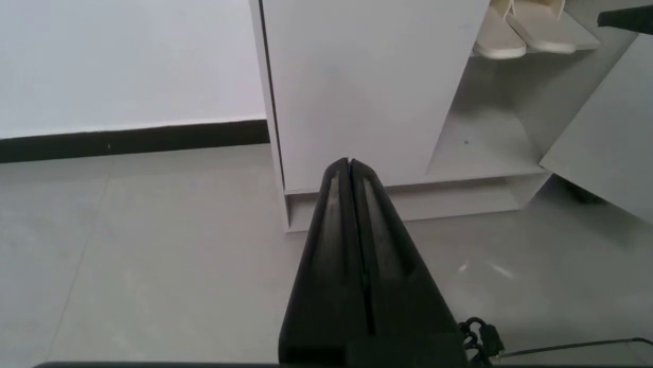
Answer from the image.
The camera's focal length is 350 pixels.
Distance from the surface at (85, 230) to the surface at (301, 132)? ~57.4 centimeters
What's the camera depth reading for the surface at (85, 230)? ~75.2 centimeters
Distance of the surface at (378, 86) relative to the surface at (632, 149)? ~44.1 centimeters
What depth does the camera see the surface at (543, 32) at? ~55.1 centimeters
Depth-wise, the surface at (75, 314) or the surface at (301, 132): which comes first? the surface at (301, 132)
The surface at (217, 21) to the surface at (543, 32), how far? ~57.2 centimeters
